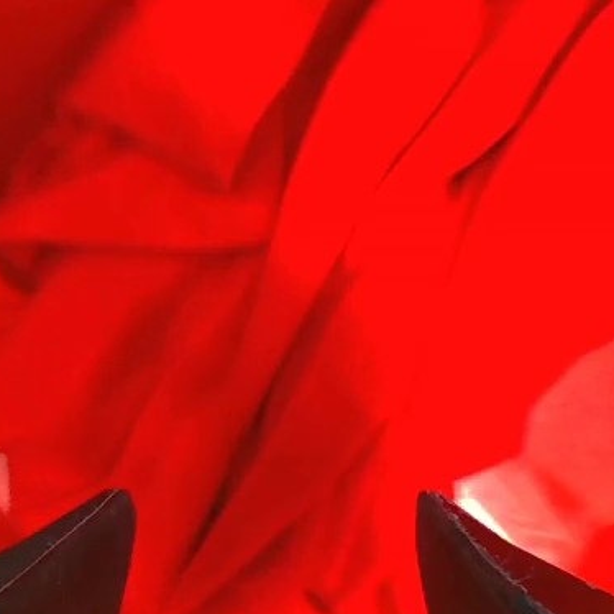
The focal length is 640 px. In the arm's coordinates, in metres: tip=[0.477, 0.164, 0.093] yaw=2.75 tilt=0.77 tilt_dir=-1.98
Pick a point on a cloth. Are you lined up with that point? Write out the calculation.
Cloth: pixel (404, 230)
Where the gripper would land, going straight down: (276, 464)
Error right in the image ≈ 0.041 m
Error up in the image ≈ 0.075 m
Image right, in the arm's axes = (cos(yaw), sin(yaw)) = (cos(2.75), sin(2.75)) = (-0.924, 0.382)
Image up, in the arm's axes = (-sin(yaw), cos(yaw)) = (-0.382, -0.924)
Move = error right × image right + error up × image up = 0.041 × (-0.924, 0.382) + 0.075 × (-0.382, -0.924) = (-0.067, -0.054) m
Target = tip + move = (0.477, 0.164) + (-0.067, -0.054) = (0.410, 0.110) m
Length of the move = √((-0.067)² + (-0.054)²) = 0.086 m
Lined up (within 0.02 m)? 0.086 ≥ 0.02, so no
